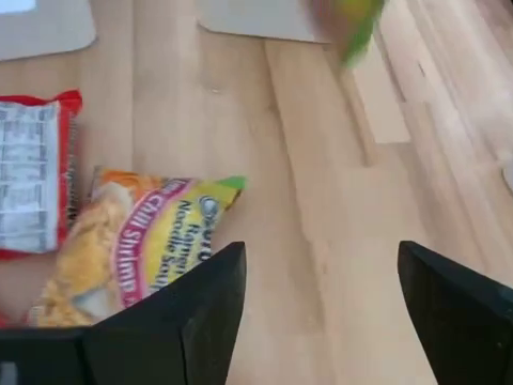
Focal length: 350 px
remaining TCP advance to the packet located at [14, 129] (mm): 156
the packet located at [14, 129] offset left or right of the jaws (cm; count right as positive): -21.5
